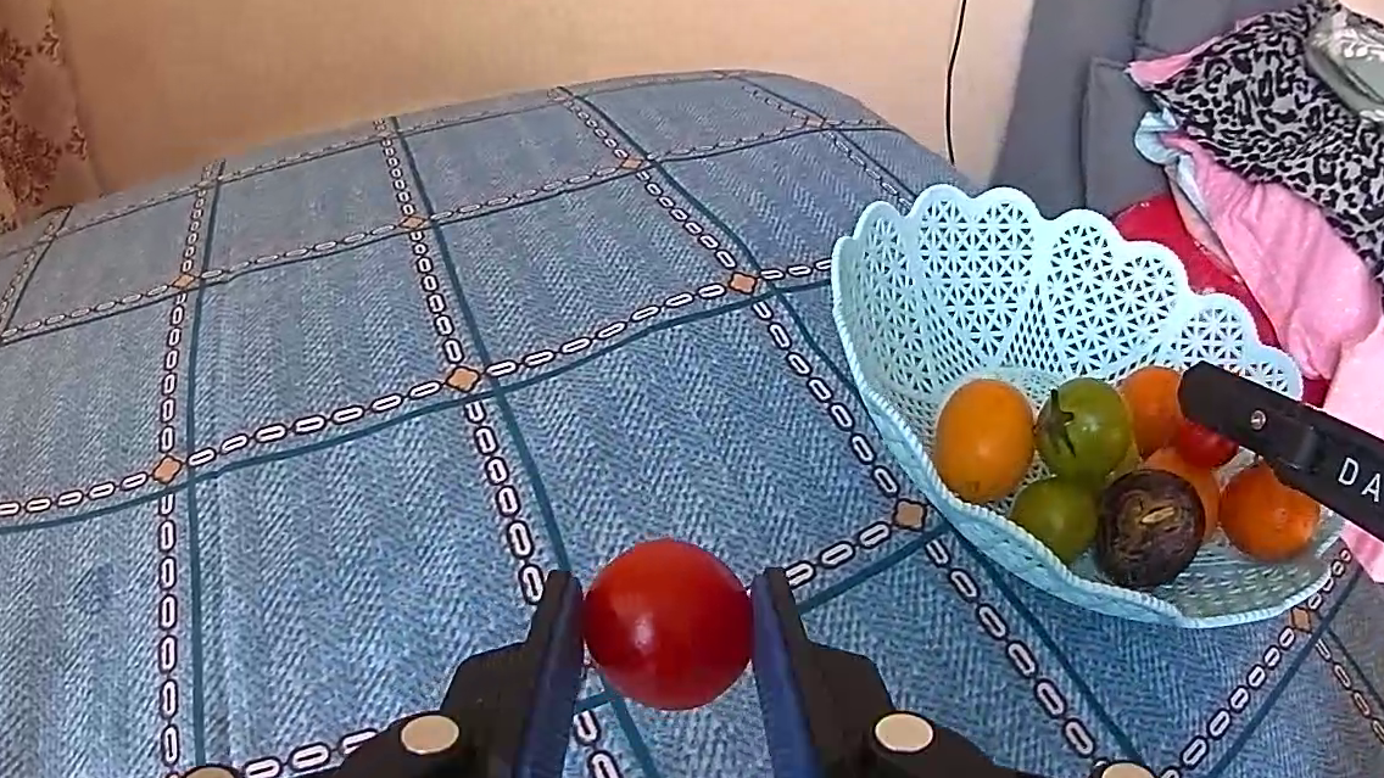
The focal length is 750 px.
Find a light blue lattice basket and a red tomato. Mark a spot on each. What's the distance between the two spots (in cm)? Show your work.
Light blue lattice basket: at (961, 286), depth ≈ 30.4 cm
Red tomato: at (670, 627), depth ≈ 11.2 cm
Gap in the image plane ≈ 15.2 cm
Depth gap = 30.4 - 11.2 = 19.2 cm
Straight-line distance = √(gap in the image plane² + depth gap²) = √(15.2² + 19.2²) = 24.5 cm
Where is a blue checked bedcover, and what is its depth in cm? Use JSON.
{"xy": [88, 518], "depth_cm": 22.0}
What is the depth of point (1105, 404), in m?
0.210
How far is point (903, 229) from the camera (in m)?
0.286
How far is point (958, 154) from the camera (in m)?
1.451
